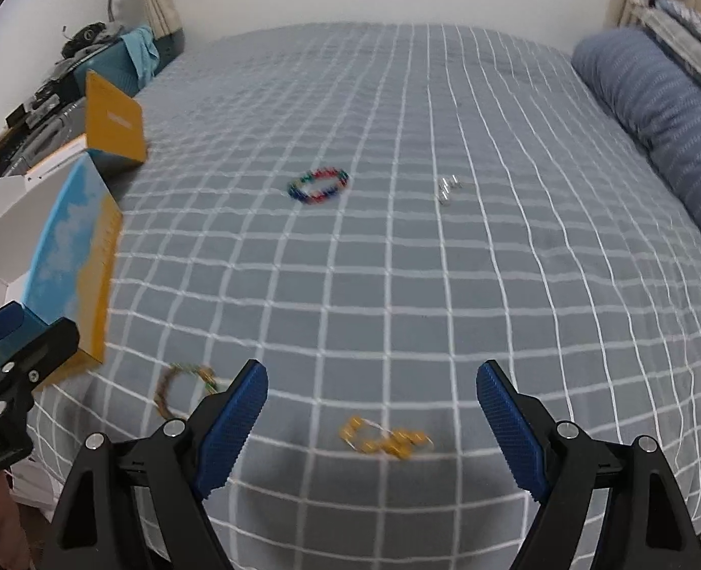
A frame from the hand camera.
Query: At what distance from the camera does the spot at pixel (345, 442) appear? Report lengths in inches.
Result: 7.4 inches
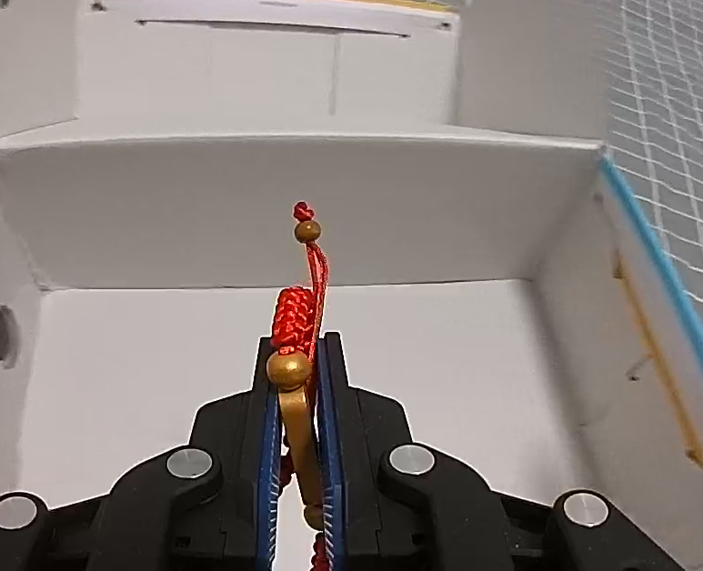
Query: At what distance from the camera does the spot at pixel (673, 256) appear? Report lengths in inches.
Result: 16.6 inches
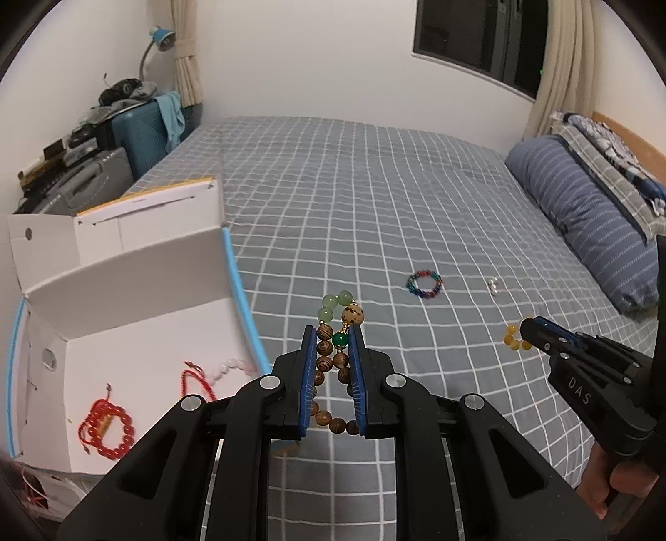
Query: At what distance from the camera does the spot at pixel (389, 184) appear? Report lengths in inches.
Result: 26.7 inches
